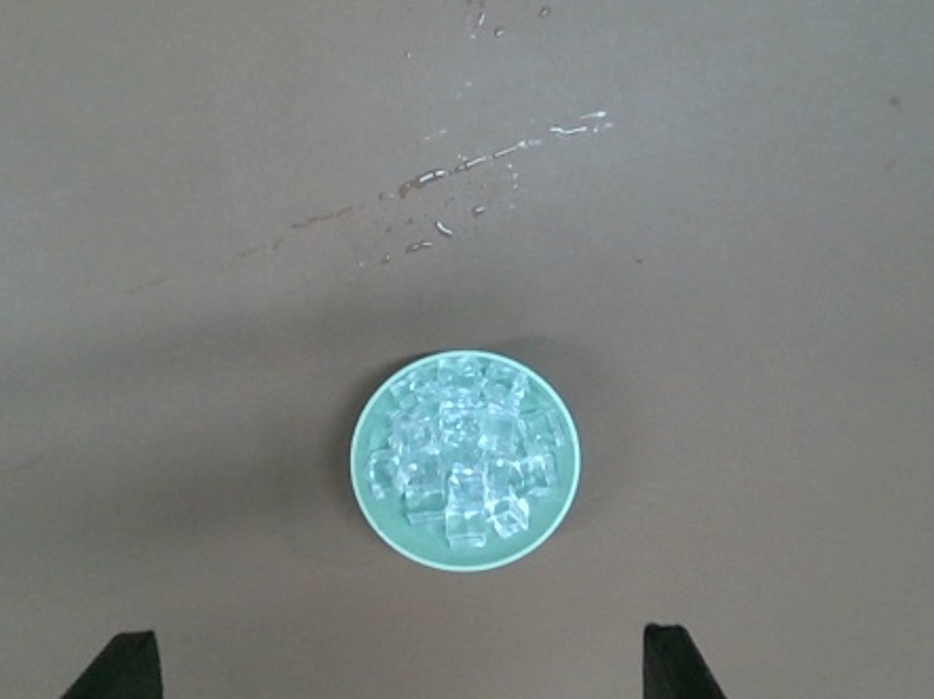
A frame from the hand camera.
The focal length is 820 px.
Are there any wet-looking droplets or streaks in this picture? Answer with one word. Yes
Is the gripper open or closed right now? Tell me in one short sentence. The gripper is open.
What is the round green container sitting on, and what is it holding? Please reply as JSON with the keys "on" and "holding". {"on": "a greyish-brown surface", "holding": "clear cubes that look like ice"}
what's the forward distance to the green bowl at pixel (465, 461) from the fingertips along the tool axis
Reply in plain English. Depth-wise, along the approach, the green bowl at pixel (465, 461) lies in front of the fingers by 0.332 metres.
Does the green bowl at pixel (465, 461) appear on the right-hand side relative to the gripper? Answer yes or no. Yes
